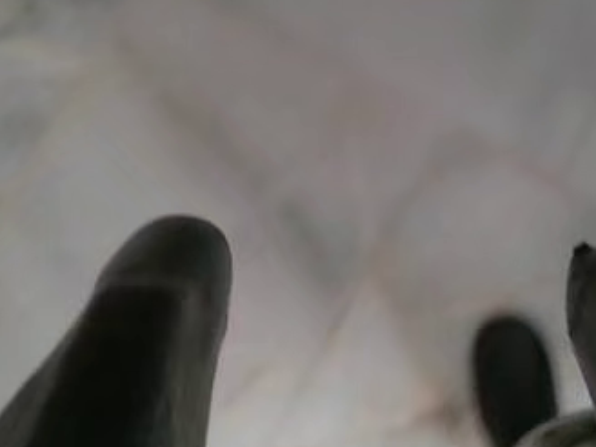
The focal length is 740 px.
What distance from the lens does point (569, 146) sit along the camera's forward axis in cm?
63.0

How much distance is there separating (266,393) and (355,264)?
0.441 feet

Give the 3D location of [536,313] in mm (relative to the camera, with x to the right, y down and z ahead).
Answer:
(203, 76, 637)

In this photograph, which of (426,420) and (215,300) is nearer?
(215,300)

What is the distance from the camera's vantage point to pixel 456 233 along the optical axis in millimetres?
638

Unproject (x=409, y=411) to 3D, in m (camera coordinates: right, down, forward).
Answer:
(0.095, 0.160, 0.646)

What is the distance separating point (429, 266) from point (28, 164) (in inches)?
14.07

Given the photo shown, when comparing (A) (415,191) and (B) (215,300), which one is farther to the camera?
(A) (415,191)

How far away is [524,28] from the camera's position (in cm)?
62.9

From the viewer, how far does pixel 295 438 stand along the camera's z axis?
0.654 meters

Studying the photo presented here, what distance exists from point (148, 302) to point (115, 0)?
623 millimetres

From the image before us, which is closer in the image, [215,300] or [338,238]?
[215,300]

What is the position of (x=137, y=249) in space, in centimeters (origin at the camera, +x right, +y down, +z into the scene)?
(-1.9, 0.3, 9.1)

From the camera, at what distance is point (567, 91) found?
2.063 ft

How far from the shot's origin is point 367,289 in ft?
2.114

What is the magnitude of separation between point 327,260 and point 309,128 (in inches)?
4.52

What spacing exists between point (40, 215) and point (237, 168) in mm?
175

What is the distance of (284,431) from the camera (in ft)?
2.147

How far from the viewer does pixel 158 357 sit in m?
0.068

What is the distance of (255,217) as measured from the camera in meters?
0.648

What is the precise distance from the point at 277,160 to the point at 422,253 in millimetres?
147
